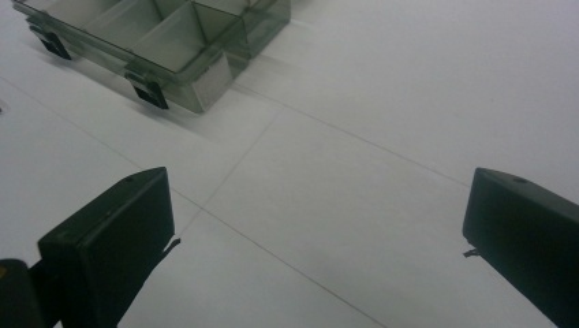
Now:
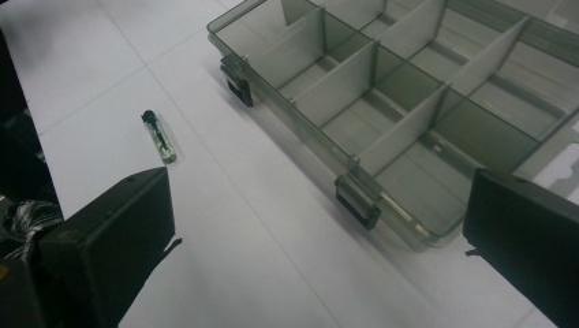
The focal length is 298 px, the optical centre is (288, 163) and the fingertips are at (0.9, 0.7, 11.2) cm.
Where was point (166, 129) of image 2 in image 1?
out of view
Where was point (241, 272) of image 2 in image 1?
[69, 167]
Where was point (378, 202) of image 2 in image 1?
[149, 75]
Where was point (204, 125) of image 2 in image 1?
[28, 82]
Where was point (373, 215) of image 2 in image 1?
[152, 86]
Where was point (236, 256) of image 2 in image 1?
[65, 158]
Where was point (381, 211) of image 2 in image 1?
[157, 82]
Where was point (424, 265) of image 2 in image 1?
[206, 122]
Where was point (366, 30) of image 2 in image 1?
out of view
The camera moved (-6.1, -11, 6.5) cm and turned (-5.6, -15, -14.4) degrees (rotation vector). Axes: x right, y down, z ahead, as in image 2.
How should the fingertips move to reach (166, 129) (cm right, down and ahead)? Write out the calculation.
Match in image 1: out of view, so can't triangulate
Estimated depth ≈ 22.4 cm
Right of the camera = (x − centre x) × depth / focal length = (166 − 288) × 22.4 / 298 = -9.2 cm
Down from the camera = (y − centre y) × depth / focal length = (129 − 163) × 22.4 / 298 = -2.6 cm
Offset = (right, down, depth) − fingertips = (-9.2, -2.6, 22.4) − (0.9, 0.7, 11.2) = (-10.1, -3.3, 11.2) cm
Would the fingertips close on that exact spot? no
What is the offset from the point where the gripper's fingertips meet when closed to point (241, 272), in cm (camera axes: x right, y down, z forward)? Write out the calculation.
Match in image 1: (69, 167)
Lens distortion: small
Corrected for the turn = (69, 167) rotated by (5.6, 15, 14.4) degrees = (178, 100)
Parallax in y = 100 − 272 = -172 px
Pixels from centre = 100 − 163 = -63 px
Depth = (focal length × move down − pixels from centre × move ahead) / parallax = (298 × (-11) − (-63) × 6.5) / (-172) = (-3278 − (-409.5)) / (-172) = -2868.5 / (-172) = 16.7 cm
Right of the camera = (x − centre x) × depth / focal length = (241 − 288) × 16.7 / 298 = -2.6 cm
Down from the camera = (y − centre y) × depth / focal length = (272 − 163) × 16.7 / 298 = 6.1 cm
Offset = (right, down, depth) − fingertips = (-2.6, 6.1, 16.7) − (0.9, 0.7, 11.2) = (-3.5, 5.4, 5.5) cm
Would the fingertips close on that exact spot? no
